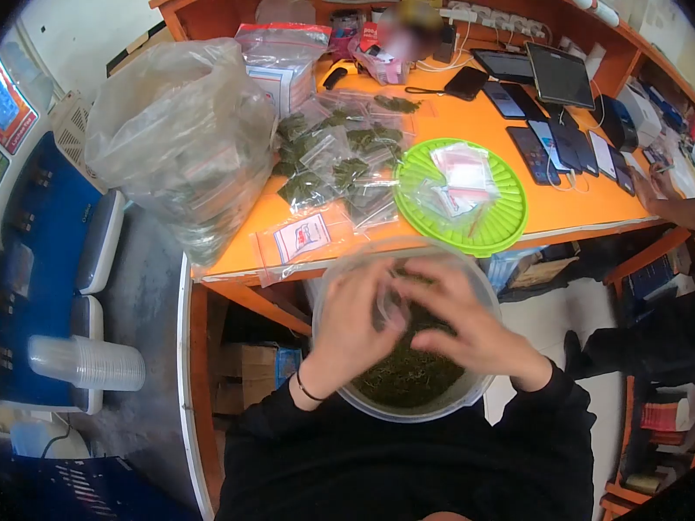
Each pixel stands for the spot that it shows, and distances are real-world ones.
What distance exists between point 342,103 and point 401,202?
25.2cm

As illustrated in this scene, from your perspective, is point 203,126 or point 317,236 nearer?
point 203,126

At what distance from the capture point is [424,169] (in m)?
0.45

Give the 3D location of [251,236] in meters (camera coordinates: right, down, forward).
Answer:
(-0.160, -0.039, 0.429)

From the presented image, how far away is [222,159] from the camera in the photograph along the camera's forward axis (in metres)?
0.30

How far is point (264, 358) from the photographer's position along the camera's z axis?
799mm

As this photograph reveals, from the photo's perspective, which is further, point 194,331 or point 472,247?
point 194,331

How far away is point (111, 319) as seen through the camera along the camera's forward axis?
40.7cm

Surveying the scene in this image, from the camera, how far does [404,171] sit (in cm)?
43.9

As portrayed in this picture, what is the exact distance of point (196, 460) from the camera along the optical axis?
308mm

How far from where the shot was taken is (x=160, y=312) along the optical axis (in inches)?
15.87

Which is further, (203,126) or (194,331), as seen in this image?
(194,331)

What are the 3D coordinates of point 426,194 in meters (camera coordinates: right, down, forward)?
(0.128, -0.107, 0.418)

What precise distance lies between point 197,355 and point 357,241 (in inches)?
14.01

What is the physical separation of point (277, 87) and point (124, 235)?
49.1 cm

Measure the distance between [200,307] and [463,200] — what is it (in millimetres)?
514

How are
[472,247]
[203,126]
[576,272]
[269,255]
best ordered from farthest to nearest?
1. [576,272]
2. [269,255]
3. [472,247]
4. [203,126]

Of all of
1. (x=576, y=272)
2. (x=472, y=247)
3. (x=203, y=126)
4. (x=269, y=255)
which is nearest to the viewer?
(x=203, y=126)

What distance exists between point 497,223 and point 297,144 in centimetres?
37.6

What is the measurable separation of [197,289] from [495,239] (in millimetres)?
536

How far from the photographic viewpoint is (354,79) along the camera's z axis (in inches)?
22.51

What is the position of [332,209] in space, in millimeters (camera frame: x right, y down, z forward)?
(-25, -82, 427)

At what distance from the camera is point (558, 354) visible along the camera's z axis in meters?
0.99
